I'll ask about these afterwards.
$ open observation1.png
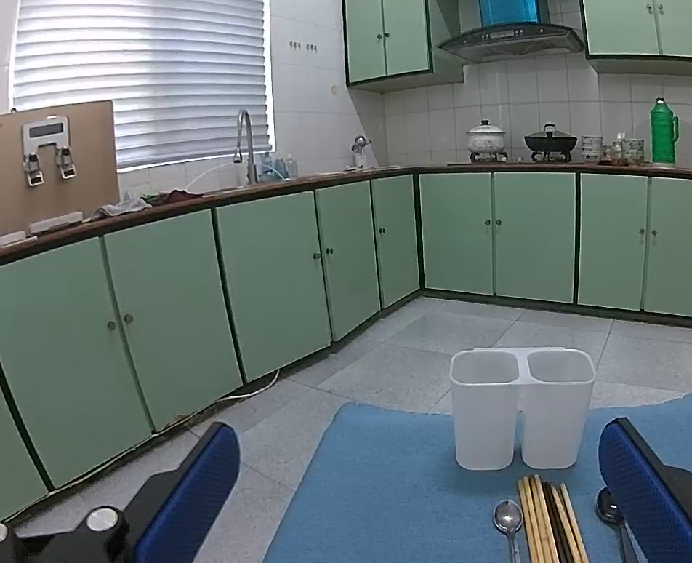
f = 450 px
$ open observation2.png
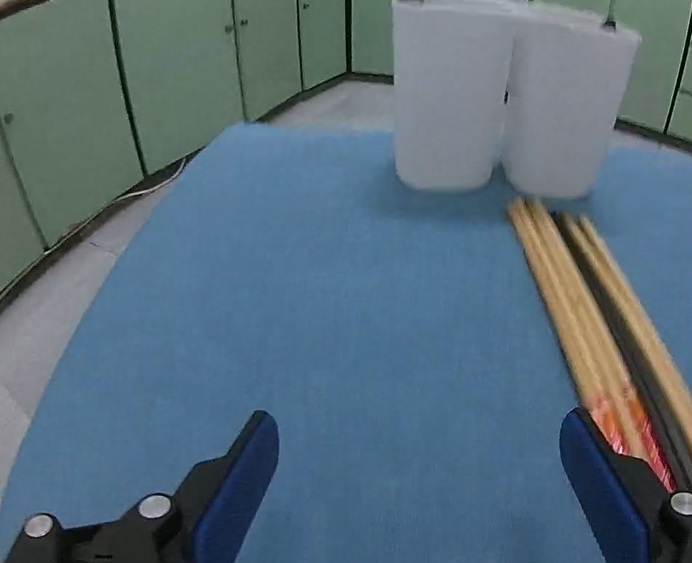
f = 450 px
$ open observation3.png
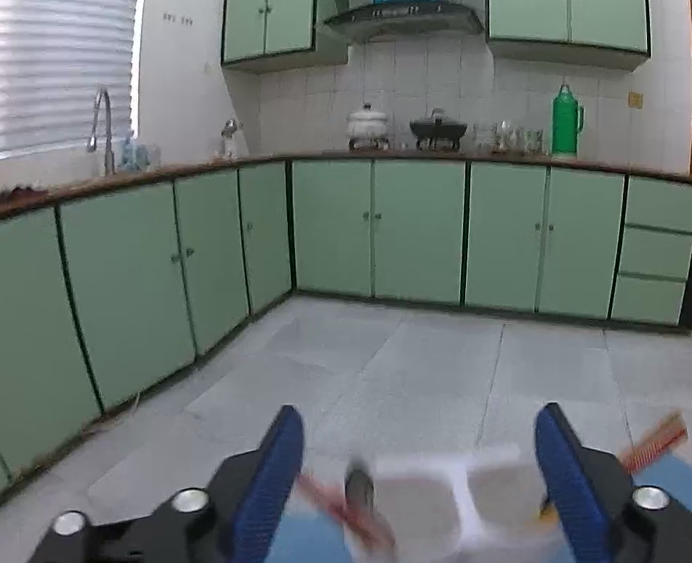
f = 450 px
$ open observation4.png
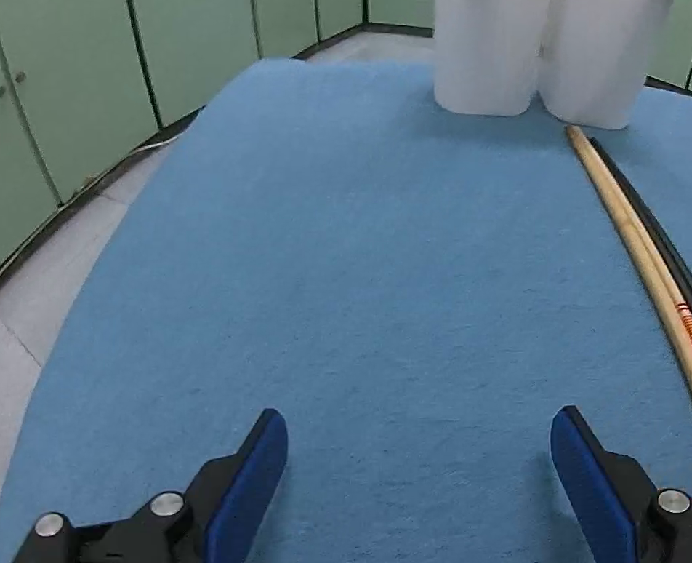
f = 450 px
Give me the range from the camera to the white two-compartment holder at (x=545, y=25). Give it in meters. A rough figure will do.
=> Estimated at 0.2 m.
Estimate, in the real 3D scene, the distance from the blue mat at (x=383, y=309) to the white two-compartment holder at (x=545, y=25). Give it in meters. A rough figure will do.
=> About 0.2 m, straight-line.
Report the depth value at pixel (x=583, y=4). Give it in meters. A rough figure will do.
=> It's roughly 0.2 m from the lens.
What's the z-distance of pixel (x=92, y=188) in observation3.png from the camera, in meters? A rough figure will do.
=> It's about 1.2 m away.
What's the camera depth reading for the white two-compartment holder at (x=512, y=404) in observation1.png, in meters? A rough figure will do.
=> Depth: 0.4 m.
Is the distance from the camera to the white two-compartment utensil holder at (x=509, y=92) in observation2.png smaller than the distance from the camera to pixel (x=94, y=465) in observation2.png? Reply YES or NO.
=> NO
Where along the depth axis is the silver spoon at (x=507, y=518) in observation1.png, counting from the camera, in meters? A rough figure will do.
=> Its depth is about 0.4 m.
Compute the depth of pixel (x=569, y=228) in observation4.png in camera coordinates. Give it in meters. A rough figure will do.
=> I'd say 0.2 m.
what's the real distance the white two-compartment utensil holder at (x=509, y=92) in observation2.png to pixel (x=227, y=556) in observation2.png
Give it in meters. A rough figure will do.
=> Approximately 0.3 m.
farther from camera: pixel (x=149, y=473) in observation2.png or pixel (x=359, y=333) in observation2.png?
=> Farther: pixel (x=359, y=333) in observation2.png
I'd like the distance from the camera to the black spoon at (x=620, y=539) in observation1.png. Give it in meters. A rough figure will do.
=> Around 0.3 m.
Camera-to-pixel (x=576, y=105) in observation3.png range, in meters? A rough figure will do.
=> Around 1.7 m.
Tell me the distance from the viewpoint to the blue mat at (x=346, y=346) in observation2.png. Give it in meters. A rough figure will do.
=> It's 0.2 m away.
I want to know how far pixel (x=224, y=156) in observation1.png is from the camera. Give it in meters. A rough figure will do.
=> Approximately 2.1 m.
